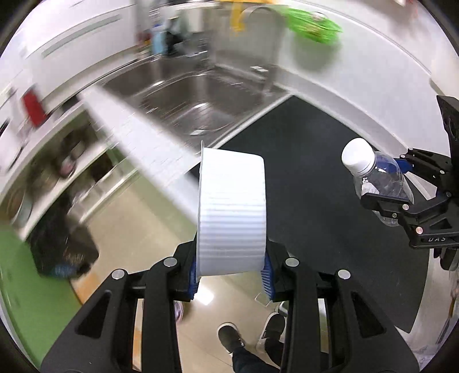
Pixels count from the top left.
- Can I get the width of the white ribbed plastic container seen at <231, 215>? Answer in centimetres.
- 3.6 centimetres
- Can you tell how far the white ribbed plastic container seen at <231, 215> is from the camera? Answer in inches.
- 3.5 inches
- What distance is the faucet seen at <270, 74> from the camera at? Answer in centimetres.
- 44.3 centimetres
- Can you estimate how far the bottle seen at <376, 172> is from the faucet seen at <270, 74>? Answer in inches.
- 17.8 inches
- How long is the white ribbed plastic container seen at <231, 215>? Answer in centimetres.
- 6.8 centimetres
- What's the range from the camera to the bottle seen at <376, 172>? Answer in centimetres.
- 12.7 centimetres
